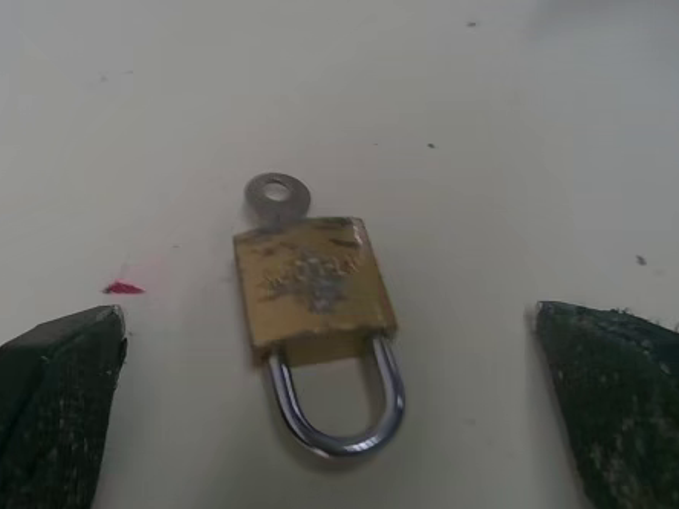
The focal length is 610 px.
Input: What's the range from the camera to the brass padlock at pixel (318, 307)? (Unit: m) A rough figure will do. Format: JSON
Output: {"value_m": 0.10}
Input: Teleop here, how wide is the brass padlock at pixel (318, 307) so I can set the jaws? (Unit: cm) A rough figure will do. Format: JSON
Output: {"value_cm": 2}
